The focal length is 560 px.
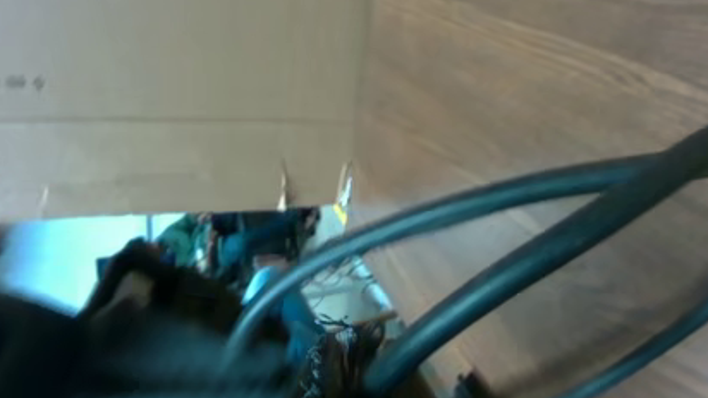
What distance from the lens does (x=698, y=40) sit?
33.6 centimetres

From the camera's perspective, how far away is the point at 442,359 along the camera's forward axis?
2.203 feet

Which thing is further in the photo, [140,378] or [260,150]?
[260,150]

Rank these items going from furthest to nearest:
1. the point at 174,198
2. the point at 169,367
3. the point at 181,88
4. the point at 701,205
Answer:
1. the point at 174,198
2. the point at 181,88
3. the point at 701,205
4. the point at 169,367

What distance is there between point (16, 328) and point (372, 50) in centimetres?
70.1

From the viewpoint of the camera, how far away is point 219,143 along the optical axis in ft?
2.641

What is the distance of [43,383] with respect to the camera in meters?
0.159

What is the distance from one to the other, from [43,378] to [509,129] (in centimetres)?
44.5

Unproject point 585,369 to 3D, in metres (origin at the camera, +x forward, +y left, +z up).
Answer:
(0.453, -0.187, -0.138)

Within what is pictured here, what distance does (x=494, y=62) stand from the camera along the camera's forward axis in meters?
0.533

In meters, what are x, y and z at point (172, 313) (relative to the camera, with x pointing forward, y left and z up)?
(0.196, 0.062, -0.039)

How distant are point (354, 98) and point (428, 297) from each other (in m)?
0.330

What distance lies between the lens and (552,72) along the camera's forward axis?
1.509ft

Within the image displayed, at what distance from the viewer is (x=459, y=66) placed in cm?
58.9

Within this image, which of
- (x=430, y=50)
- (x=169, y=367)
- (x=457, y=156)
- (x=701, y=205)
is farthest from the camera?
(x=430, y=50)

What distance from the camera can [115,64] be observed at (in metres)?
0.711

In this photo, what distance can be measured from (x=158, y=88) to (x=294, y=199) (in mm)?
269

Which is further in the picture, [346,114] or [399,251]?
[346,114]

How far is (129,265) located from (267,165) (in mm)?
667

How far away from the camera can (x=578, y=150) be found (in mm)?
440

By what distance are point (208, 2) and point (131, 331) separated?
0.645 m

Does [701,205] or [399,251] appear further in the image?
[399,251]

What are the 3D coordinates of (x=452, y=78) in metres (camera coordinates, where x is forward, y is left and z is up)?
(0.605, -0.109, 0.134)
